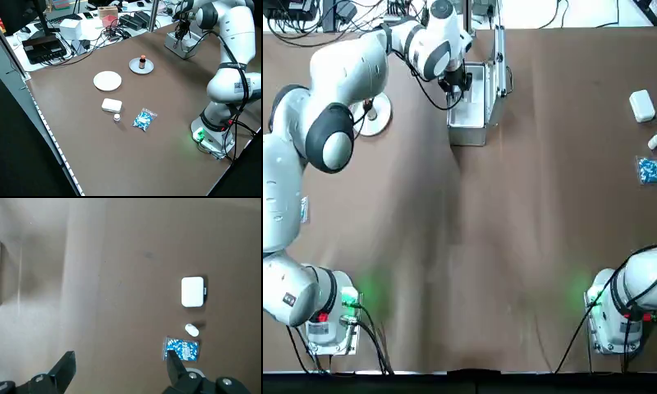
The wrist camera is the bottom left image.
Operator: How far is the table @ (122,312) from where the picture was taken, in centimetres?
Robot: 61.1
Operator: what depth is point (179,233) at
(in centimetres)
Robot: 57.6
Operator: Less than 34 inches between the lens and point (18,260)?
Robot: Yes.
